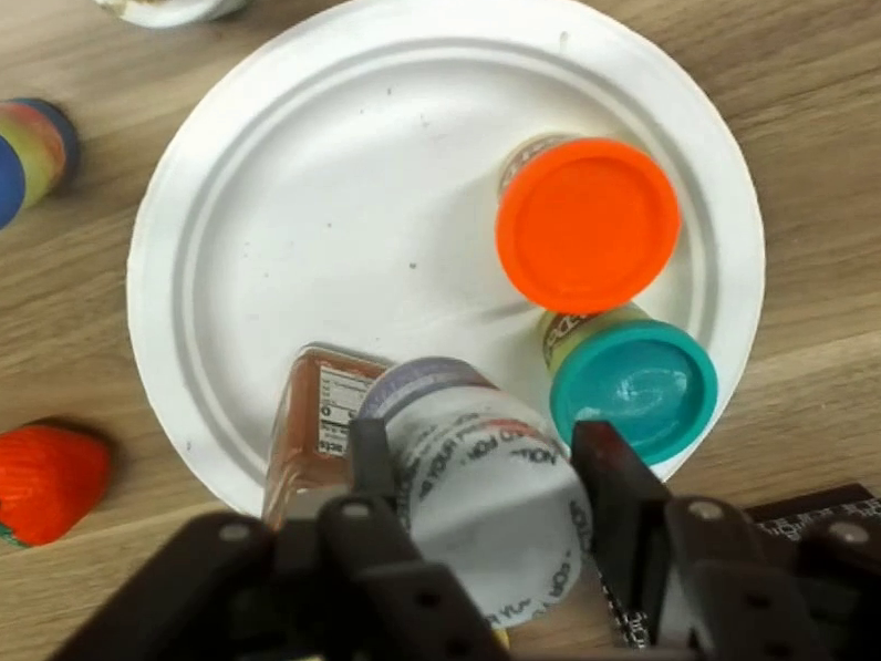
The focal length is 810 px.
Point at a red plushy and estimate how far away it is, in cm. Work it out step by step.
Position in the image: (42, 483)
Opposite edges: (37, 424), (52, 543)
Apparent size = √((52 − 37)² + (543 − 424)²) = 120 px
True size ≈ 4.5 cm
Distance from the camera = focal length × true size ÷ apparent size = 810 × 4.5 ÷ 120 = 30.4 cm
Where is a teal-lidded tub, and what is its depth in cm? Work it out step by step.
Position in the image: (633, 389)
Opposite edges: (549, 394), (718, 378)
Apparent size = √((718 − 549)² + (394 − 378)²) = 170 px
True size ≈ 5.2 cm
Distance from the camera = focal length × true size ÷ apparent size = 810 × 5.2 ÷ 170 = 24.8 cm
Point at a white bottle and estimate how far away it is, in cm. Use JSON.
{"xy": [498, 510], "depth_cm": 15.2}
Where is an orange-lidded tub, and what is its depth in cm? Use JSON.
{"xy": [587, 225], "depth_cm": 23.3}
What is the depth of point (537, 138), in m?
0.271
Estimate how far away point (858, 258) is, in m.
0.292
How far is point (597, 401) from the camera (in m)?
0.258
